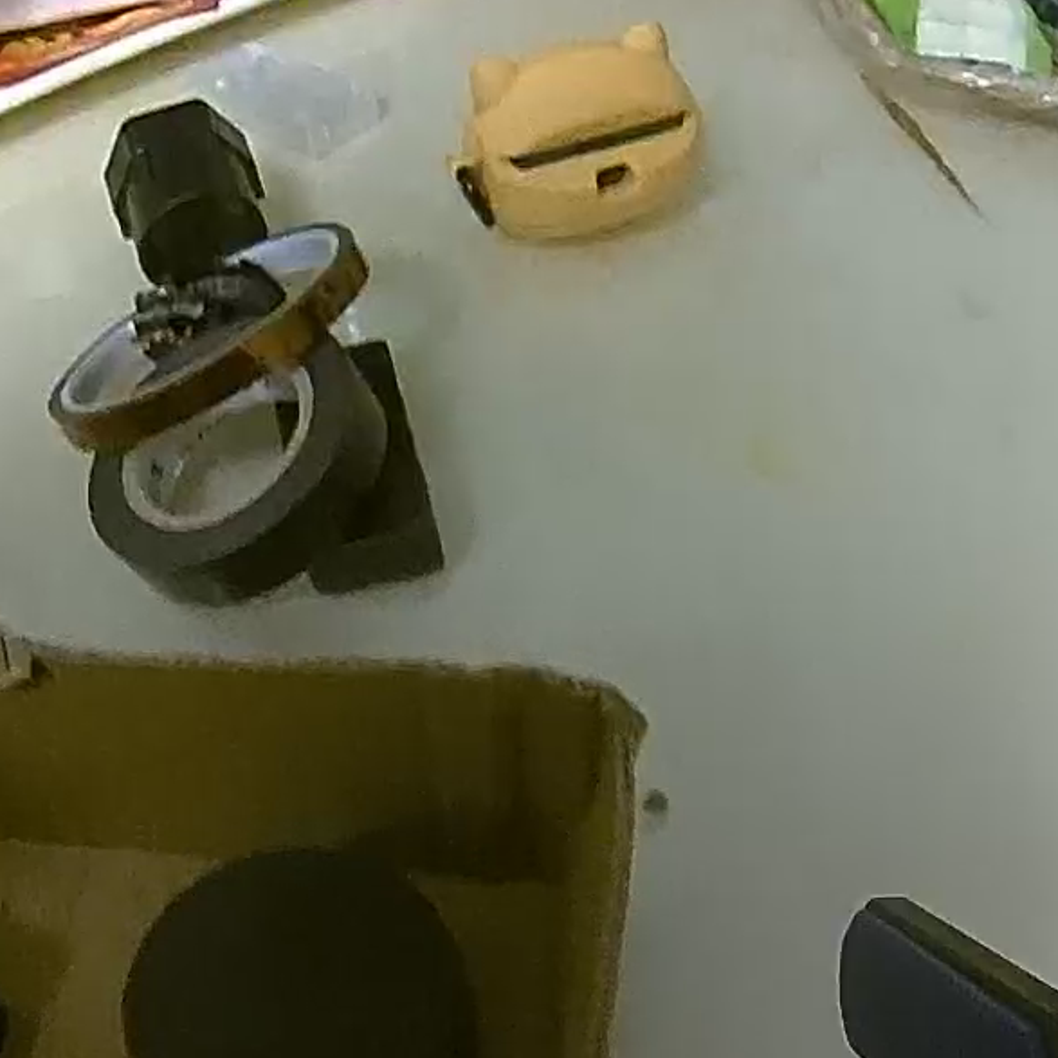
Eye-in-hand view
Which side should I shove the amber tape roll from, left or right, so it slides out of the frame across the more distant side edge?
Left.
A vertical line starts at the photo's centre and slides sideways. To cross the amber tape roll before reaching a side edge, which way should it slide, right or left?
Left.
